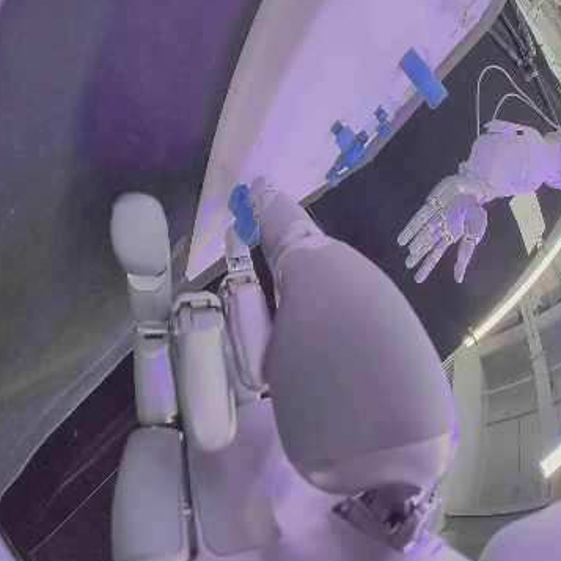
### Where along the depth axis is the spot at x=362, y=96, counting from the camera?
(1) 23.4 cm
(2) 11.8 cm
2

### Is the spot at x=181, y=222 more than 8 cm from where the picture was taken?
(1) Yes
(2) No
1

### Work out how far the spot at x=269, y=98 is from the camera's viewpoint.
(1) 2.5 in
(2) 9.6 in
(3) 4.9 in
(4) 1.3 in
1

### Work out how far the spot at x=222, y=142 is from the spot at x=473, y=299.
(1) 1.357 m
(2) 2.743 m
1

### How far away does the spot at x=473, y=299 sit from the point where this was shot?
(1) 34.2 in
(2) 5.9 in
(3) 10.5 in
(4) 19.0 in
1

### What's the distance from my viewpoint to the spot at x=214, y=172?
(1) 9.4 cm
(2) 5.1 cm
1

